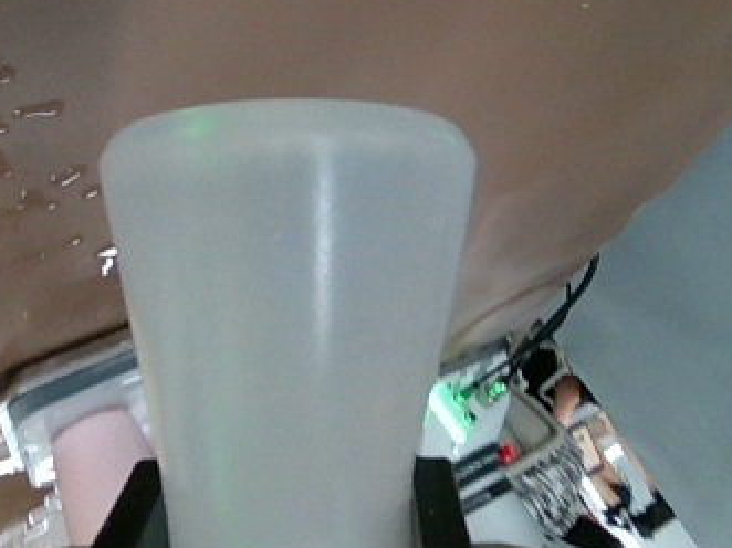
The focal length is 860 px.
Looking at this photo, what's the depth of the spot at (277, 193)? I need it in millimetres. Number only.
126
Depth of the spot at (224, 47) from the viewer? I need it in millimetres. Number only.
379
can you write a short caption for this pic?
a gripper holds a cloudy plastic container near a brown surface dotted with water drops.
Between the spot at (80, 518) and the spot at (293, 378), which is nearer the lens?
spot at (293, 378)
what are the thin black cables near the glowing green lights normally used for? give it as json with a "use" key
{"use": "carrying power or data"}
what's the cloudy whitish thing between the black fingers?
a translucent plastic container
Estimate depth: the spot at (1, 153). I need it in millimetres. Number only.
362
